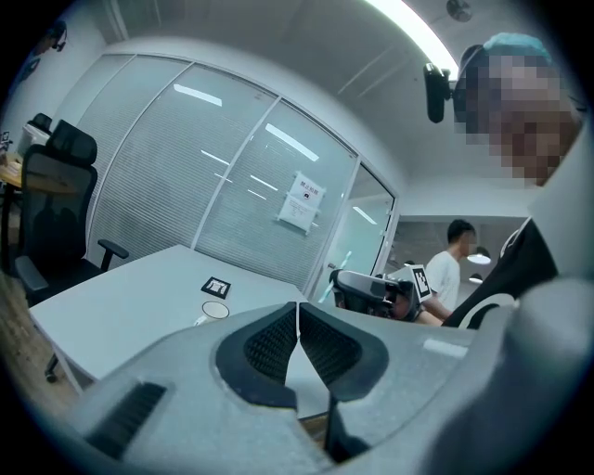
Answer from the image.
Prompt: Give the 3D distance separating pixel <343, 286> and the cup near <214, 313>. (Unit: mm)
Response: 351 millimeters.

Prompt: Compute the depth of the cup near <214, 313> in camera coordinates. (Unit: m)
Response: 0.322 meters.

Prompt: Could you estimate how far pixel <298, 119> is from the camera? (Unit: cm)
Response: 117.0 centimeters.

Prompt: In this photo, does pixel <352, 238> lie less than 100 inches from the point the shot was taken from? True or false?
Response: True.

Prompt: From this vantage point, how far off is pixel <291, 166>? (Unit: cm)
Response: 119.6 centimeters.

